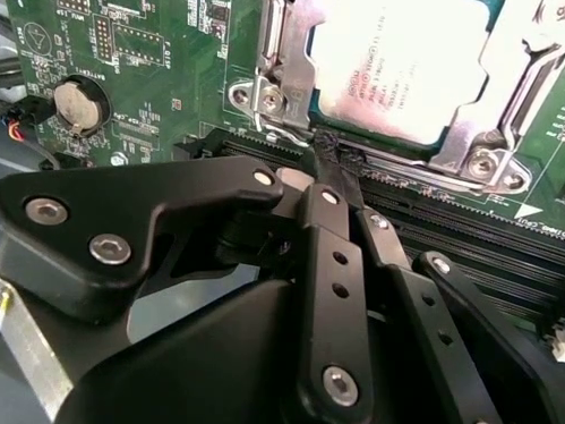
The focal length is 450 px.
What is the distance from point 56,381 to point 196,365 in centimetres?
1.9

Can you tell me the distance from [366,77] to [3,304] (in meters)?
0.103

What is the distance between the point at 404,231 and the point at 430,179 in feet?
0.078

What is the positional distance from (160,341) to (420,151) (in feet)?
0.338

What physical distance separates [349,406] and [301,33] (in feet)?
0.335

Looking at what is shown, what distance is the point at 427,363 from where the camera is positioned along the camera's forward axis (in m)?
0.077

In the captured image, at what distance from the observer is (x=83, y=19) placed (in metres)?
0.158

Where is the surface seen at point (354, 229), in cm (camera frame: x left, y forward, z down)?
(-2.0, 12.1, 0.5)

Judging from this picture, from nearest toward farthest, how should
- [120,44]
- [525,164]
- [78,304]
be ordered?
[78,304], [525,164], [120,44]

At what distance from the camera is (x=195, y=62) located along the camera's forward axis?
153mm

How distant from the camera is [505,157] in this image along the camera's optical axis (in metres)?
0.132

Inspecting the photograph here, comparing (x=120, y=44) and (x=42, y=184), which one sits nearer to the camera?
(x=42, y=184)

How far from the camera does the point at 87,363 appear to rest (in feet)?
0.214

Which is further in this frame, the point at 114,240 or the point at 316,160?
the point at 316,160

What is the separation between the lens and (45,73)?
0.178 metres

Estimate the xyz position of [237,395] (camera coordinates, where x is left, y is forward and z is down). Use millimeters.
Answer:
(6, 64, 26)

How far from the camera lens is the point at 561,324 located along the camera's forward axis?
0.152 metres

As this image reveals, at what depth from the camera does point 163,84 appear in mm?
163

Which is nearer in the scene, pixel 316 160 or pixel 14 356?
pixel 14 356

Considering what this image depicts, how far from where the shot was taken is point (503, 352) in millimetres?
95

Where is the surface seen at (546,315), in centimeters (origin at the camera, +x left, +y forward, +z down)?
(-9.6, 16.1, 3.8)

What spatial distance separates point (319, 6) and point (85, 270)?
0.307 feet

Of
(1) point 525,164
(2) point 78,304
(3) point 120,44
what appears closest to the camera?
(2) point 78,304
